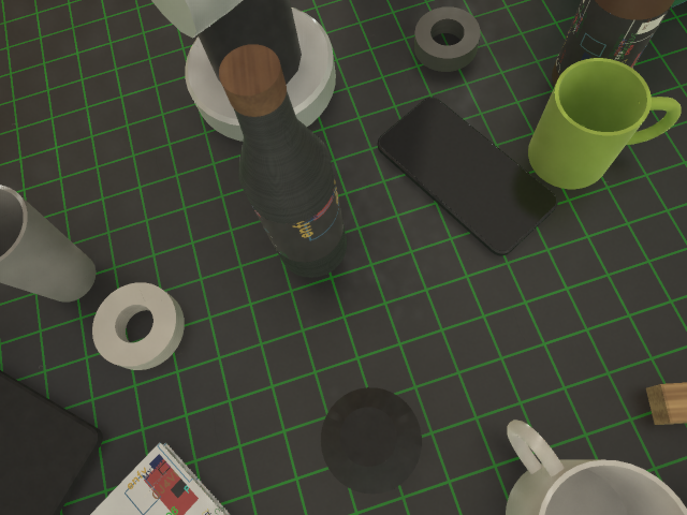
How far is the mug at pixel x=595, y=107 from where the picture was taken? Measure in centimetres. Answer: About 46.8 centimeters
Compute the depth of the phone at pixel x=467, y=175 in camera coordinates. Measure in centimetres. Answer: About 48.1 centimeters
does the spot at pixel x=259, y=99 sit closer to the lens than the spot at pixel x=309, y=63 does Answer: Yes
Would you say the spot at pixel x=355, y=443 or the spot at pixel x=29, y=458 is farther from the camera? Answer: The spot at pixel x=29, y=458
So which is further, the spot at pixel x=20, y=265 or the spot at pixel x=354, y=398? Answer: The spot at pixel x=20, y=265
